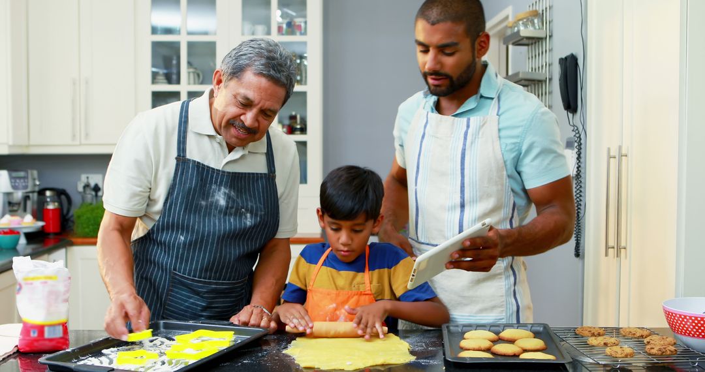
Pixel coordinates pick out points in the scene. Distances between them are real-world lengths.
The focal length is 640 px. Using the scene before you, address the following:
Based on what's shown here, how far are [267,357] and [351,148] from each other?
3.07 m

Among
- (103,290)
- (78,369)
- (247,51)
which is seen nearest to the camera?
(78,369)

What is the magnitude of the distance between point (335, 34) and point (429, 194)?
2752 mm

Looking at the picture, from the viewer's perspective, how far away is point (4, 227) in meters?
3.25

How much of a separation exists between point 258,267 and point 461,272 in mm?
552

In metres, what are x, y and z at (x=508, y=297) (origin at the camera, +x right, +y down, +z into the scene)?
(0.40, 0.29, 1.63)

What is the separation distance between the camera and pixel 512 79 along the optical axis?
3.11 m

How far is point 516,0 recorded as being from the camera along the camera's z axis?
3518 millimetres

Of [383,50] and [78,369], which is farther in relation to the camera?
[383,50]

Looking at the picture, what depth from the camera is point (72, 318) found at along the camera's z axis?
11.3 feet

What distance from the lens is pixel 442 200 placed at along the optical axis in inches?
65.9

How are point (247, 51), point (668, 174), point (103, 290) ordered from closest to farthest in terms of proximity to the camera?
point (247, 51) < point (668, 174) < point (103, 290)

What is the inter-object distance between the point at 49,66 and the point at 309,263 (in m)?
2.65

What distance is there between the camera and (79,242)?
3461 mm

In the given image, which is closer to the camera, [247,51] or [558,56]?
[247,51]

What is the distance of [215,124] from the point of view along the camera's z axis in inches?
64.6

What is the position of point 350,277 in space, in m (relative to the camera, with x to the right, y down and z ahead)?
(0.00, 0.24, 1.70)

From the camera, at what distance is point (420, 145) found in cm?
174

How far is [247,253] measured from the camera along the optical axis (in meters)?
1.68

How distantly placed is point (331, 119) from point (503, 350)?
314 cm

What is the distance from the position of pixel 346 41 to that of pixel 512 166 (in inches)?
110

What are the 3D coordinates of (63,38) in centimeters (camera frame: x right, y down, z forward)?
(-165, -84, 364)

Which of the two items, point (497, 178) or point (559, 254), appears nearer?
point (497, 178)
